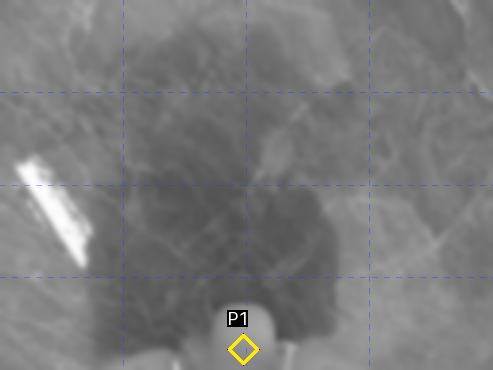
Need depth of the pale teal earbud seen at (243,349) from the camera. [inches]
3.5
